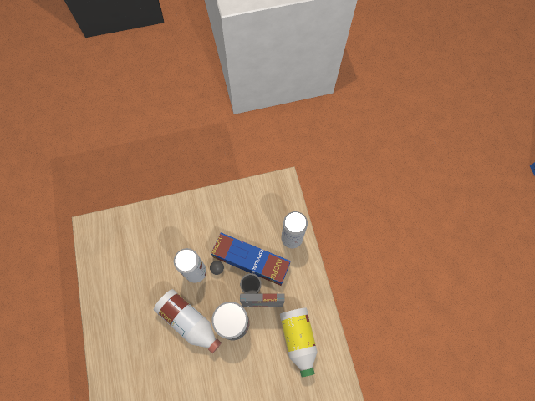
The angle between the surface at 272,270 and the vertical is 90°.
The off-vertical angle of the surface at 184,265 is 90°.
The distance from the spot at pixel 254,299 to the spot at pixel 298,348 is 6 inches.
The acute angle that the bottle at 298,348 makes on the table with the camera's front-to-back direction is 13°.
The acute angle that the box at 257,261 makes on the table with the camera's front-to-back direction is 68°.
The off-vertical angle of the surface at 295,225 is 90°.
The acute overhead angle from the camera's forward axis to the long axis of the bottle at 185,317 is 51°.
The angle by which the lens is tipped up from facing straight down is 20°.
